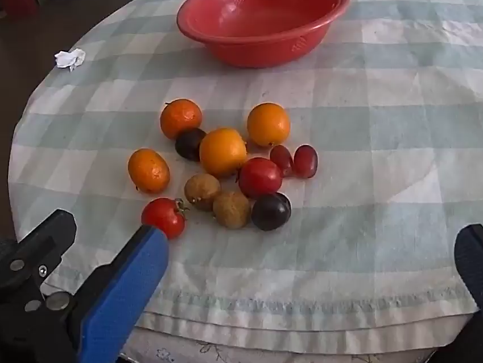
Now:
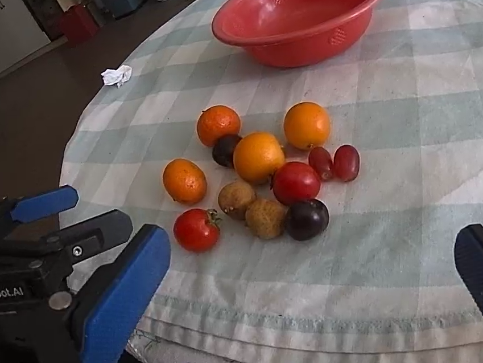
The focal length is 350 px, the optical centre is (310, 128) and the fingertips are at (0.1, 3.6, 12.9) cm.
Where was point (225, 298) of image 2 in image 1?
[195, 284]
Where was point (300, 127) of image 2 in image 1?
[263, 126]
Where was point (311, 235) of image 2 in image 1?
[276, 225]
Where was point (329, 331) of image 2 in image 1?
[297, 312]
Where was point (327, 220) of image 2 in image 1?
[290, 212]
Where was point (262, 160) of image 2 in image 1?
[229, 155]
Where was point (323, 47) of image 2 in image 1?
[284, 53]
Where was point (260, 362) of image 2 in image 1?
[235, 343]
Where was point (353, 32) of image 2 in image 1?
[313, 41]
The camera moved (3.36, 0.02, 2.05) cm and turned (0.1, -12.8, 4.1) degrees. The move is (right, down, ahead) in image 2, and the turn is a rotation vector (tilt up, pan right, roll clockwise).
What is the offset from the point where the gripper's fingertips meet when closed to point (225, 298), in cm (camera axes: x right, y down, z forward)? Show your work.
Match in image 1: (195, 284)
Lens distortion: noticeable, but triangulation still works here
With the camera's turn undone = (195, 284) rotated by (-0.1, 12.8, -4.1) degrees = (288, 283)
Disparity in x = 288 - 225 = 63 px
Pixels from centre = 288 - 310 = -22 px
Depth = (focal length × move right - pixels from centre × move ahead) / disparity = (350 × 3.36 - (-22) × 2.05) / 63 = (1176 - (-45.1)) / 63 = 1221.1 / 63 = 19.4 cm
Right of the camera ≈ -5.3 cm
Down from the camera ≈ 10.5 cm
From the fingertips = (right, down, depth) - fingertips = (-5.3, 10.5, 19.4) - (0.1, 3.6, 12.9) = (-5.4, 6.9, 6.5) cm
Is that point where the fingertips would close? no
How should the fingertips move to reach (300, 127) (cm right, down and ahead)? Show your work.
Match in image 1: (263, 126)
Lens distortion: small
With the camera's turn undone = (263, 126) rotated by (-0.1, 12.8, -4.1) degrees = (341, 127)
Disparity in x = 341 - 300 = 41 px
Pixels from centre = 341 - 310 = 31 px
Depth = (focal length × move right - pixels from centre × move ahead) / disparity = (350 × 3.36 - 31 × 2.05) / 41 = (1176 - 63.55) / 41 = 1112.45 / 41 = 27.1 cm
Right of the camera = (x - centre x) × depth / focal length = (300 - 310) × 27.1 / 350 = -0.8 cm
Down from the camera = (y - centre y) × depth / focal length = (127 - 128) × 27.1 / 350 = -0.1 cm
From the fingertips = (right, down, depth) - fingertips = (-0.8, -0.1, 27.1) - (0.1, 3.6, 12.9) = (-0.9, -3.7, 14.2) cm
Is that point where the fingertips would close? no
